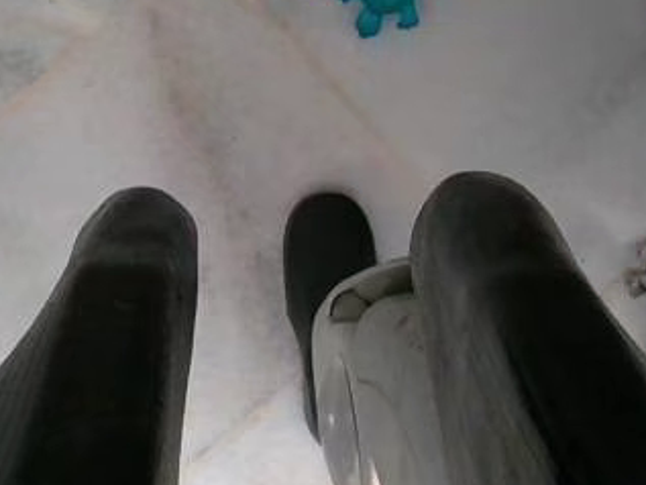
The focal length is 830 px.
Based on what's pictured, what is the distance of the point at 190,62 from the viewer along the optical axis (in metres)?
0.617

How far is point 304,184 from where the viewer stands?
631mm

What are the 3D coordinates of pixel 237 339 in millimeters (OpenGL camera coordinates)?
(-66, -72, -644)

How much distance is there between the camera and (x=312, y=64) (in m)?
0.620

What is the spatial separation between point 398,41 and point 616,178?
0.191 metres

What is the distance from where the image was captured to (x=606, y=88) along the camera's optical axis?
63.6cm

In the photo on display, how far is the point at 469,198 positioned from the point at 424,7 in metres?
0.554

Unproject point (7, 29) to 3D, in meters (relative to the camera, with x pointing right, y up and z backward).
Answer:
(-0.240, 0.161, -0.610)

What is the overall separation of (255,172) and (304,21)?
0.118 m

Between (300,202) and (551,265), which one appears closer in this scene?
(551,265)

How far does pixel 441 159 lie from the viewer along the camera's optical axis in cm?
63.3

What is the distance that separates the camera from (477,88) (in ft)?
2.062

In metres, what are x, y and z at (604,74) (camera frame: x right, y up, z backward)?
(0.207, 0.125, -0.634)

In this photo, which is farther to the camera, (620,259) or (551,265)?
(620,259)

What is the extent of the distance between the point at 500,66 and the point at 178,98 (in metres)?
0.241

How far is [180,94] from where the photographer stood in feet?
2.033

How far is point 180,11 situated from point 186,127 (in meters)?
0.087

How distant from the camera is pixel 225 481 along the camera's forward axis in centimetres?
65.8

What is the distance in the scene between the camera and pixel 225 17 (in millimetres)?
614

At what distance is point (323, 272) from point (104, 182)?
0.584 feet
